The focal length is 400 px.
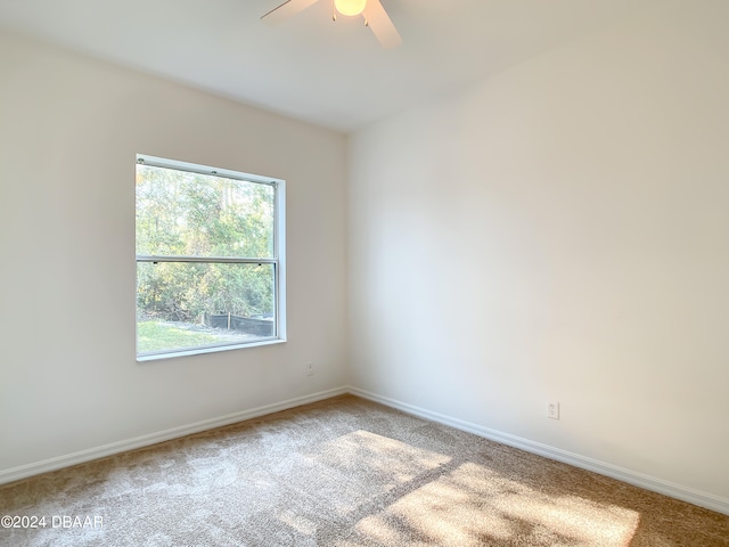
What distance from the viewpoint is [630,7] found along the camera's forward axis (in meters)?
2.23

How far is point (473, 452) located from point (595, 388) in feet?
2.93

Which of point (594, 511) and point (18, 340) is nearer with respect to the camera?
point (594, 511)

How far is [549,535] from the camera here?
1.88m

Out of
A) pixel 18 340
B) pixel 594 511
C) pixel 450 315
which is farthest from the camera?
pixel 450 315

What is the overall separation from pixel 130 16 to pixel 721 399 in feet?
12.4

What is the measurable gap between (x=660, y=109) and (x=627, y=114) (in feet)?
0.53

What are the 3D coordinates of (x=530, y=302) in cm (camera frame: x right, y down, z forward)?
(114, 20, 277)

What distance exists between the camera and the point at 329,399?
12.9 feet

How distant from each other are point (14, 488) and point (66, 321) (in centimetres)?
97

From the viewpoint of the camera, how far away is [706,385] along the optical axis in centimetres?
210

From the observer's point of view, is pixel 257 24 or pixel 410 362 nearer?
pixel 257 24

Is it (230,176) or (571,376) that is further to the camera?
(230,176)

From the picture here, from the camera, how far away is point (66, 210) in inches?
102

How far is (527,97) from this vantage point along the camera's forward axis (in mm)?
2766

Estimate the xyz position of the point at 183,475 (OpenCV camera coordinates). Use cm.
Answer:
(-110, 123, 244)

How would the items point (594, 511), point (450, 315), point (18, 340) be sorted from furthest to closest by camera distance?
point (450, 315)
point (18, 340)
point (594, 511)

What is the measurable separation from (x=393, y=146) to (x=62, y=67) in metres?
2.48

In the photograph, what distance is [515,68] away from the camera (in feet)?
9.26

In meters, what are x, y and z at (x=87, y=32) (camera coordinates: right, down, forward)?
(-1.65, -1.44, 2.39)

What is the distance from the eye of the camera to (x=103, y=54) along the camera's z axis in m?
2.63

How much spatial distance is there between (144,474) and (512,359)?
8.23 ft

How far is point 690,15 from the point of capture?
212 centimetres
